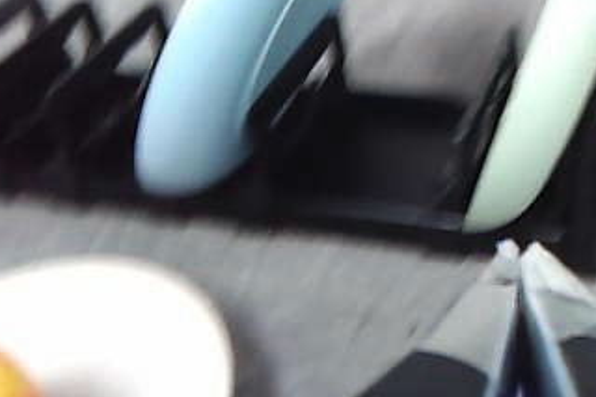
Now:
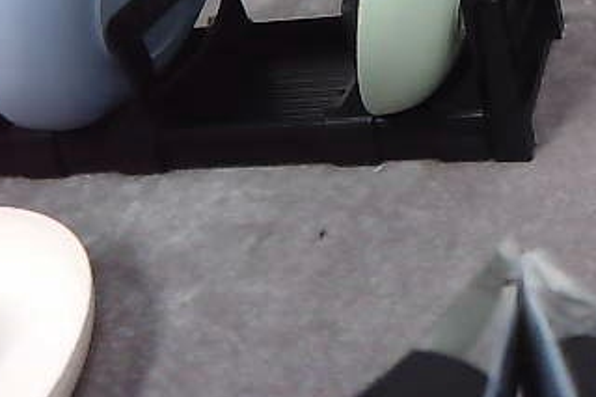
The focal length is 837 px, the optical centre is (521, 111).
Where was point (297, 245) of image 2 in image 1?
[392, 338]
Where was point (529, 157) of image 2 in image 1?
[595, 278]
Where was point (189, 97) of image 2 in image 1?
[296, 167]
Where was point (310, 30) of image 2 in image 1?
[402, 105]
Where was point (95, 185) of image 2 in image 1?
[213, 242]
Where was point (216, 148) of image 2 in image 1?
[322, 225]
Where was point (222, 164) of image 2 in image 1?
[324, 238]
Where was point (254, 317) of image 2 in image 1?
out of view
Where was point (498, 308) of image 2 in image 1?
on the gripper
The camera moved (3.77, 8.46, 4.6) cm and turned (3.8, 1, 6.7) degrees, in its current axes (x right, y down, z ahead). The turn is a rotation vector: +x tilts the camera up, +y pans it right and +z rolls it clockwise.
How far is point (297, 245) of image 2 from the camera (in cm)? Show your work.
Same point in image 1: (392, 338)
Lens distortion: small
Corrected for the turn = (392, 338) rotated by (-3.8, -1, -6.7) degrees = (405, 414)
Shift in y = 414 - 245 = 169 px
Pixels from centre = 414 - 111 = 303 px
Depth = (focal length * move down - pixels from centre * move ahead) / shift = (837 * 8.46 - 303 * 4.6) / 169 = (7081.02 - 1393.8) / 169 = 5687.22 / 169 = 33.7 cm
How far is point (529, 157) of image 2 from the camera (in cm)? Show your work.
Same point in image 1: (595, 278)
Lens distortion: small
Corrected for the turn = (595, 278) rotated by (-3.8, -1, -6.7) degrees = (604, 327)
Shift in y = 327 - 157 = 170 px
Pixels from centre = 327 - 111 = 216 px
Depth = (focal length * move down - pixels from centre * move ahead) / shift = (837 * 8.46 - 216 * 4.6) / 170 = (7081.02 - 993.6) / 170 = 6087.42 / 170 = 35.8 cm
